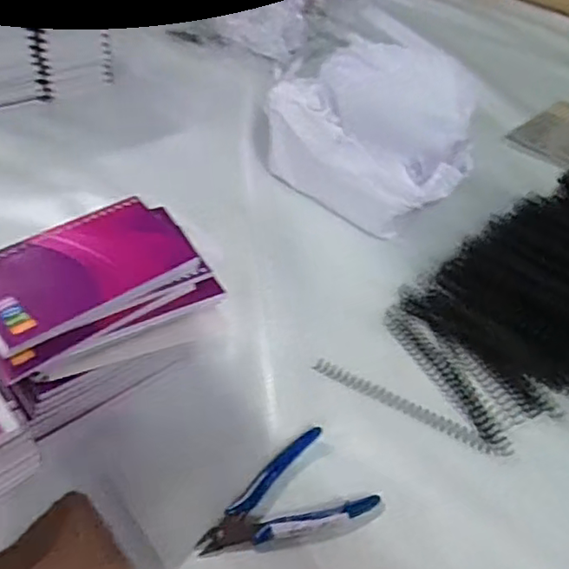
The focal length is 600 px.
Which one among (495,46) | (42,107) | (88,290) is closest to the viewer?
(88,290)

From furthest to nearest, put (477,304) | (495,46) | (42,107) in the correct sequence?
(495,46) → (42,107) → (477,304)

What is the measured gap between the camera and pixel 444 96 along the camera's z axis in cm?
68.7

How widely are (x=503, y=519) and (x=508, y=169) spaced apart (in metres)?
0.48

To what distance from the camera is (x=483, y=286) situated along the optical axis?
21.60 inches

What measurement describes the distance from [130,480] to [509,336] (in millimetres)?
334

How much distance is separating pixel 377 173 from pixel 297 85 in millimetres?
132

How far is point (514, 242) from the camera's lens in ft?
1.87

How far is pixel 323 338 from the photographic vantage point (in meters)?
0.54

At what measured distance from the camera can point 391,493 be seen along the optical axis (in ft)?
1.41

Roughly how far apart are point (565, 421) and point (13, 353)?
0.41m

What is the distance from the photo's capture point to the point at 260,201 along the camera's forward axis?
0.69 meters

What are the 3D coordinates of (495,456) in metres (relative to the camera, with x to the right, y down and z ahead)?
(0.160, 0.131, 0.459)

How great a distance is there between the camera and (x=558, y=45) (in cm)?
116.6

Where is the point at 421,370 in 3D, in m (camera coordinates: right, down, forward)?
(0.117, 0.073, 0.512)

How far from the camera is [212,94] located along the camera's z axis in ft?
2.85

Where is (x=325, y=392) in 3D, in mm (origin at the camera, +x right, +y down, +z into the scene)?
(34, 89, 495)

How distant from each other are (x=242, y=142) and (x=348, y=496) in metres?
0.51

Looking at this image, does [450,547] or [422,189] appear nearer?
[450,547]

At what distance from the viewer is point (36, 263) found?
38.0 cm

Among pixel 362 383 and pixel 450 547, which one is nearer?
pixel 450 547

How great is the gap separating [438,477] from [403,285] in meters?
0.19

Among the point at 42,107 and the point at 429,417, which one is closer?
the point at 429,417
